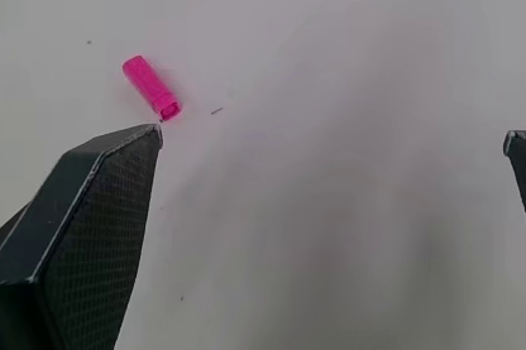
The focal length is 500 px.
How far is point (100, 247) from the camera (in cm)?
7.2
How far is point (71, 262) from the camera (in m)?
0.064
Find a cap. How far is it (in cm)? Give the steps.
Position in the image: (151, 87)
Opposite edges: (129, 58), (174, 116)
Size in pixels = sqrt((174 - 129)**2 + (116 - 58)**2) = 73 px
True size ~ 3.0 cm
Depth = focal length * true size / size in pixels = 500 * 3.0 / 73 = 20.5 cm
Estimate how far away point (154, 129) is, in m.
0.100
